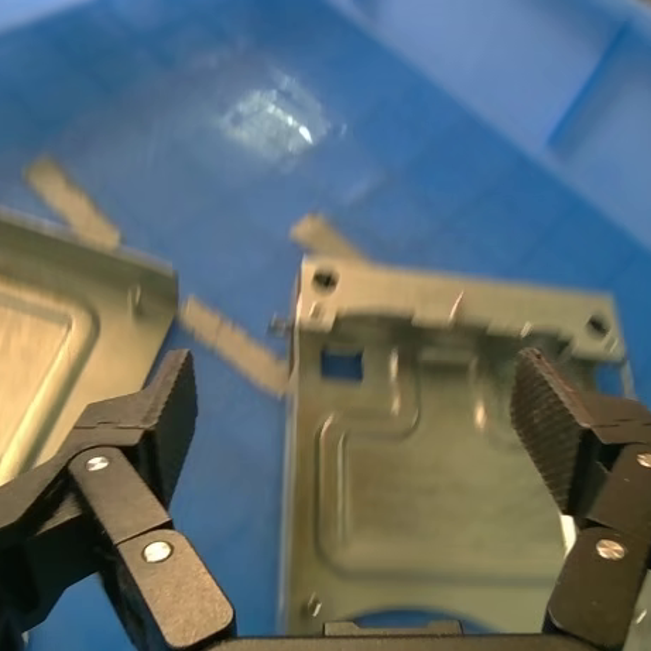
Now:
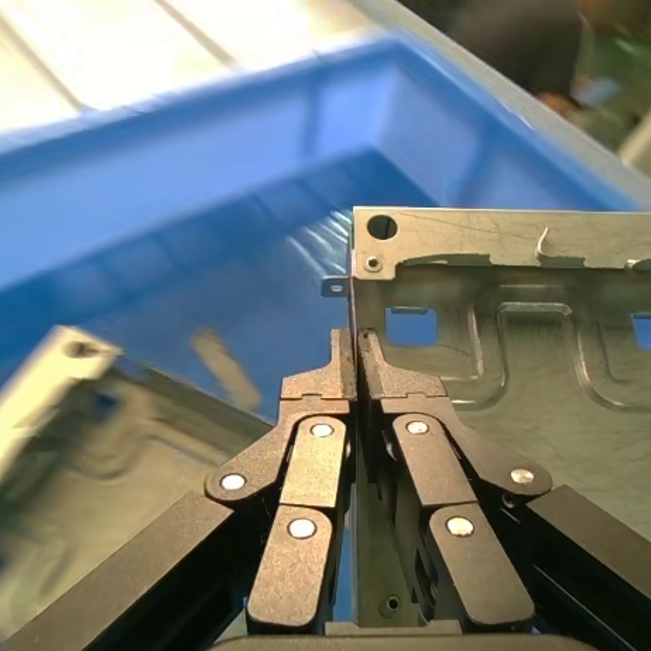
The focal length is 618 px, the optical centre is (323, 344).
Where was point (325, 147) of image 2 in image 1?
out of view
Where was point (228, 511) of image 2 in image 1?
on the gripper
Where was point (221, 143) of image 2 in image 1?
out of view
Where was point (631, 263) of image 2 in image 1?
moved
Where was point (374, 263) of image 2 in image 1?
moved
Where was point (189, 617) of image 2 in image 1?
on the gripper
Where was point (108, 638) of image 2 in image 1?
on the gripper
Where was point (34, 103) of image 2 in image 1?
out of view
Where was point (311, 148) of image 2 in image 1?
out of view
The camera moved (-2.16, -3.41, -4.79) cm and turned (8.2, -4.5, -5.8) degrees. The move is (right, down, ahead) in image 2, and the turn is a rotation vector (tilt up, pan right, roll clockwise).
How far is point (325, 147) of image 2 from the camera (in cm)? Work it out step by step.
In image 1: out of view, so can't triangulate
Depth ≈ 33.6 cm
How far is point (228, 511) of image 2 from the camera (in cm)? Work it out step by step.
In image 1: it moves with the camera, so can't triangulate
Depth ≈ 9.3 cm
